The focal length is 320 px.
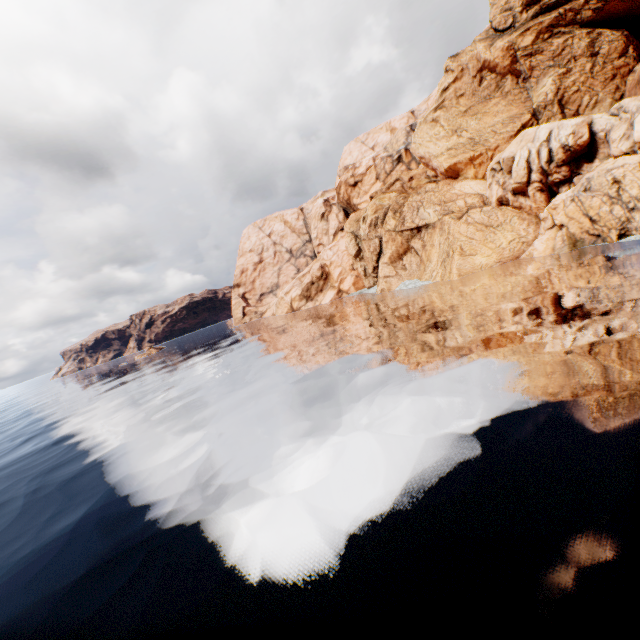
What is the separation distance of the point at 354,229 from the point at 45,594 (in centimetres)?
5580

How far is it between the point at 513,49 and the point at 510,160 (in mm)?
11932

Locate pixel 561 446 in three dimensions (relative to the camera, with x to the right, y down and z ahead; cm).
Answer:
(605, 317, 802)

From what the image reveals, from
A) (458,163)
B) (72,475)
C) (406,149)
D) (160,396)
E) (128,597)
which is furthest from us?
(406,149)

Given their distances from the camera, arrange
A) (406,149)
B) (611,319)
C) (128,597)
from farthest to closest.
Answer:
(406,149) → (611,319) → (128,597)

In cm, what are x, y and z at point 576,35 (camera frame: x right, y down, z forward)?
(2650, -2939, 3306)

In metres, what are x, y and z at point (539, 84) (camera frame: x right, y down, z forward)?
(25.64, -27.51, 37.38)

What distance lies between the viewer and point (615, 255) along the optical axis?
79.0 ft

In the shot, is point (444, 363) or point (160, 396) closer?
point (444, 363)

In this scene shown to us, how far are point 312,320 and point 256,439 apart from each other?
104ft

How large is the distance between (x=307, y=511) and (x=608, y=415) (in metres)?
8.45

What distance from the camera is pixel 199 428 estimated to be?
18094 millimetres

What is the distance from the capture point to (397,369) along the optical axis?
16.7 metres

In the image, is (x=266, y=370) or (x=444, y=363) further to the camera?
(x=266, y=370)

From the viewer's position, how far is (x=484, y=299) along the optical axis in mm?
24500

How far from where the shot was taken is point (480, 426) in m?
9.84

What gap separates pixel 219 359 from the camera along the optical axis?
39781 millimetres

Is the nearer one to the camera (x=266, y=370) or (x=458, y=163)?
(x=266, y=370)

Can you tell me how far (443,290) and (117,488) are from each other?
31.3m

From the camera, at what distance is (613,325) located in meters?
13.3

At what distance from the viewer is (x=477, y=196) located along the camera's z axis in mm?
45625

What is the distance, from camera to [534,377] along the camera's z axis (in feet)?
37.8

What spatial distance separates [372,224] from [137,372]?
4836 centimetres
